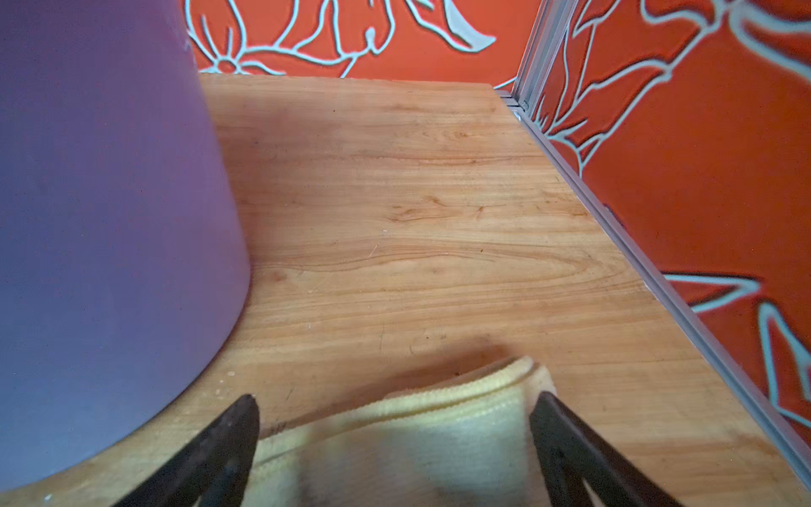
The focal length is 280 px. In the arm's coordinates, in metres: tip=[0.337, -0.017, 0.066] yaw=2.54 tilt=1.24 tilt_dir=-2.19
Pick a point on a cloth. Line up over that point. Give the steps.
Cloth: pixel (435, 446)
Where the gripper would land: (395, 431)
Error right in the image ~ 0.016 m
Error up in the image ~ -0.005 m
Image right, in the arm's axes = (cos(yaw), sin(yaw)) = (cos(2.54), sin(2.54)) = (-0.824, 0.566)
Image up, in the arm's axes = (-sin(yaw), cos(yaw)) = (-0.566, -0.824)
Move = error right * image right + error up * image up = 0.016 * (-0.824, 0.566) + (-0.005) * (-0.566, -0.824) = (-0.010, 0.013) m
Goal = tip + move = (0.337, -0.017) + (-0.010, 0.013) = (0.327, -0.004) m
Distance to move = sqrt((-0.010)**2 + 0.013**2) = 0.016 m
Lined up before moving (within 0.02 m)? 0.016 < 0.02, so yes
